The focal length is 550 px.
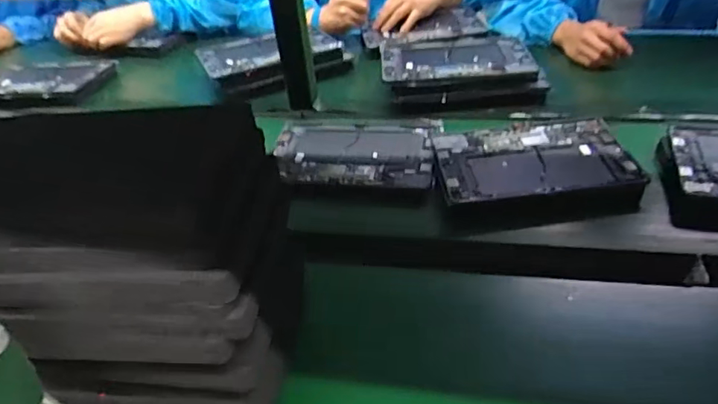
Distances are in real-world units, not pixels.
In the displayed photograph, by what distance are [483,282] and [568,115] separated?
0.325m

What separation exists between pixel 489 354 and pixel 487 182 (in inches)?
8.60

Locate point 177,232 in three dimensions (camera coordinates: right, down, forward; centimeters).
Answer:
(-17.1, 2.9, 51.6)

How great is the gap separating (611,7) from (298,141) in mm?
736

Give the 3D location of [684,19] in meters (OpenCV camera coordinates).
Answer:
(0.606, -0.339, 1.021)

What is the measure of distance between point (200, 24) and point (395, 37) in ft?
1.553

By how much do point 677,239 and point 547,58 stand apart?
0.566 m

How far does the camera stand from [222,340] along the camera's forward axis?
37.2 centimetres

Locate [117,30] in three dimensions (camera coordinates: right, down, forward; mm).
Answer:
(-542, -385, 1229)

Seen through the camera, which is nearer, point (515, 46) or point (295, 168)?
point (295, 168)

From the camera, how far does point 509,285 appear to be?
2.219 feet

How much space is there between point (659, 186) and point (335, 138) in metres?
0.460

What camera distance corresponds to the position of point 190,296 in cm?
35.0

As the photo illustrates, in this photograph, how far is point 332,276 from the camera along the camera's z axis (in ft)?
2.855

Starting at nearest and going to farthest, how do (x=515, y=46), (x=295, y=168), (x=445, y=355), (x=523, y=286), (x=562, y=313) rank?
(x=562, y=313) → (x=523, y=286) → (x=445, y=355) → (x=295, y=168) → (x=515, y=46)

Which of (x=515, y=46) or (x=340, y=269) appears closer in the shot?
(x=340, y=269)

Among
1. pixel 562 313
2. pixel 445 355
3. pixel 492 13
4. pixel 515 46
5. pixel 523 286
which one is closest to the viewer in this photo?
pixel 562 313

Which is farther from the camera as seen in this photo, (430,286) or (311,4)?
(311,4)

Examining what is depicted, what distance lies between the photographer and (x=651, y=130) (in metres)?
0.788

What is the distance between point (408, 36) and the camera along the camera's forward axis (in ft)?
3.704

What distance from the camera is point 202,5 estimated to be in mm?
1269

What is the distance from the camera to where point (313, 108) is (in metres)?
0.939

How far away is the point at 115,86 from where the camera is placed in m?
1.162
